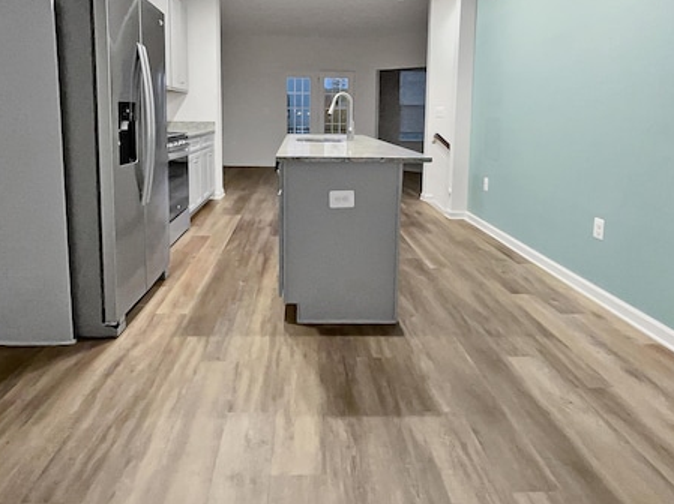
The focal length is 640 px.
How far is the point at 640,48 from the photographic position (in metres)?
3.30

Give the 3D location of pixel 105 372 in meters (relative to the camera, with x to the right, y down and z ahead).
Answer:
(-0.95, 0.50, 2.59)

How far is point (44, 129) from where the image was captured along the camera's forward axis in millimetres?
2671

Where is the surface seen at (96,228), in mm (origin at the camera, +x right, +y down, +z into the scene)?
(-1096, -106, 2879)

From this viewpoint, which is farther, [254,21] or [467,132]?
[254,21]

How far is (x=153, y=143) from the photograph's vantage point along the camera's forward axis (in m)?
3.31

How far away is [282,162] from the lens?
10.3 feet

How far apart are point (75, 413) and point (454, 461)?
4.31ft

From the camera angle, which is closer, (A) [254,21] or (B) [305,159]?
(B) [305,159]

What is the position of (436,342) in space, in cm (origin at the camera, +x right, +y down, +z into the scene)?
(47, 43, 305)

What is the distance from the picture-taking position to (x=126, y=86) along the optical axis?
304 cm

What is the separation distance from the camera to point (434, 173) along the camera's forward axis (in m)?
8.02

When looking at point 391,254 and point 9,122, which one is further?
point 391,254

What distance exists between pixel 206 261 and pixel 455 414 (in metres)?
2.76

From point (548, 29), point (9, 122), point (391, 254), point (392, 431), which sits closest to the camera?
point (392, 431)

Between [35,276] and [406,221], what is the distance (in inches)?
171

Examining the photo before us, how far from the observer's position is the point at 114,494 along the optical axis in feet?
5.75

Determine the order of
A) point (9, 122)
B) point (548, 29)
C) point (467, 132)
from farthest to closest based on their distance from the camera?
1. point (467, 132)
2. point (548, 29)
3. point (9, 122)

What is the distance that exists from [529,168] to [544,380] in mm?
2590

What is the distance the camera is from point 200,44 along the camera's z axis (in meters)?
7.59

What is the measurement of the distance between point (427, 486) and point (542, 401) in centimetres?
79

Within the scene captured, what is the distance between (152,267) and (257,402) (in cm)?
166

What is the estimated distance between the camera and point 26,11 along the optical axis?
2578 millimetres
